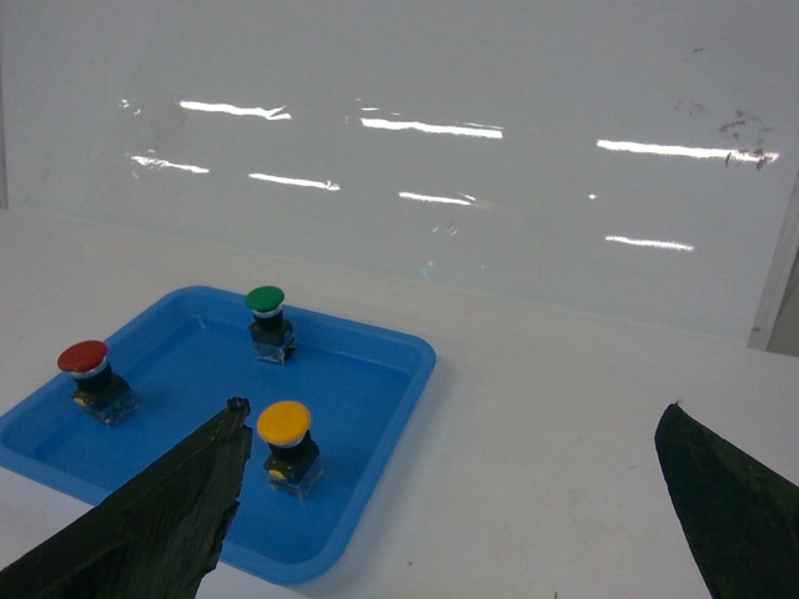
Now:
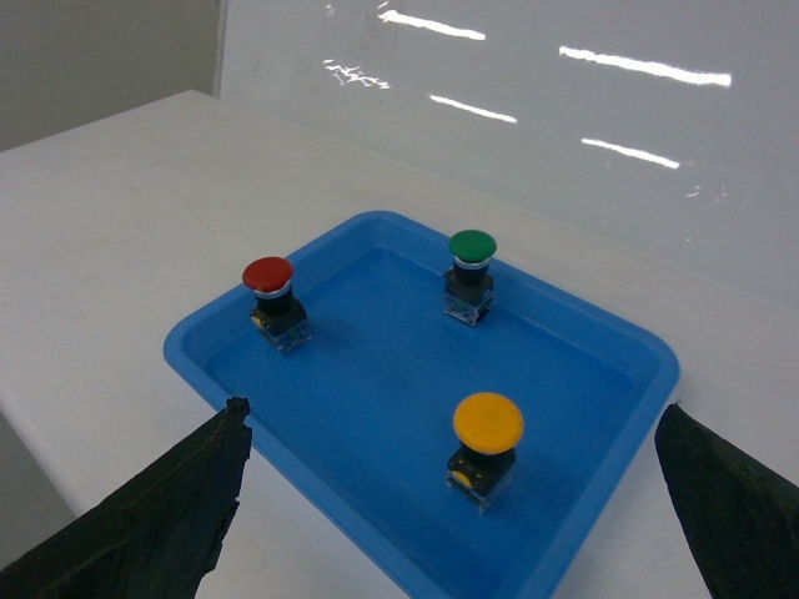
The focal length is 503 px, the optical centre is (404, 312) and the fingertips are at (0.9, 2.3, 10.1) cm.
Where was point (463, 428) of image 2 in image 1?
[264, 431]
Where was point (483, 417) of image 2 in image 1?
[279, 418]
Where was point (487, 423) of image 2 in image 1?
[282, 422]
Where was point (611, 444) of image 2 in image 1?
[389, 421]
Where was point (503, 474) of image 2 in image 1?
[312, 464]
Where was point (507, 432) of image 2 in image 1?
[298, 424]
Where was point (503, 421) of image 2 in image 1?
[294, 417]
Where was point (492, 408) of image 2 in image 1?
[285, 411]
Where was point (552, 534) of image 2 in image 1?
[352, 495]
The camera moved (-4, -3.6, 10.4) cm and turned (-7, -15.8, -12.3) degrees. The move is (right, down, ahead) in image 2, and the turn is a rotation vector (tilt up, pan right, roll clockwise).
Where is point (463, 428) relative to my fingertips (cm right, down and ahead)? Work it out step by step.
Same point in image 1: (264, 431)
Lens distortion: small
Without the rotation = (264, 431) rotated by (7, 15.8, 12.3) degrees = (392, 348)
Disparity in y = 348 − 428 = -80 px
Pixels from centre = 348 − 312 = 36 px
Depth = (focal length × move down − pixels from centre × move ahead) ÷ disparity = (503 × (-3.6) − 36 × 10.4) ÷ (-80) = (-1810.8 − 374.4) ÷ (-80) = -2185.2 ÷ (-80) = 27.3 cm
Right of the camera = (x − centre x) × depth ÷ focal length = (463 − 404) × 27.3 ÷ 503 = 3.2 cm
Down from the camera = (y − centre y) × depth ÷ focal length = (428 − 312) × 27.3 ÷ 503 = 6.3 cm
Offset = (right, down, depth) − fingertips = (3.2, 6.3, 27.3) − (0.9, 2.3, 10.1) = (2.3, 4.0, 17.2) cm
Between the fingers? no
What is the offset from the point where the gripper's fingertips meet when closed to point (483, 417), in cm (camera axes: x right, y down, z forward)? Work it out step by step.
Same point in image 1: (279, 418)
Lens distortion: small
Without the rotation = (279, 418) rotated by (7, 15.8, 12.3) degrees = (408, 340)
Disparity in y = 340 − 417 = -77 px
Pixels from centre = 340 − 312 = 28 px
Depth = (focal length × move down − pixels from centre × move ahead) ÷ disparity = (503 × (-3.6) − 28 × 10.4) ÷ (-77) = (-1810.8 − 291.2) ÷ (-77) = -2102 ÷ (-77) = 27.3 cm
Right of the camera = (x − centre x) × depth ÷ focal length = (483 − 404) × 27.3 ÷ 503 = 4.3 cm
Down from the camera = (y − centre y) × depth ÷ focal length = (417 − 312) × 27.3 ÷ 503 = 5.7 cm
Offset = (right, down, depth) − fingertips = (4.3, 5.7, 27.3) − (0.9, 2.3, 10.1) = (3.4, 3.4, 17.2) cm
Between the fingers? no
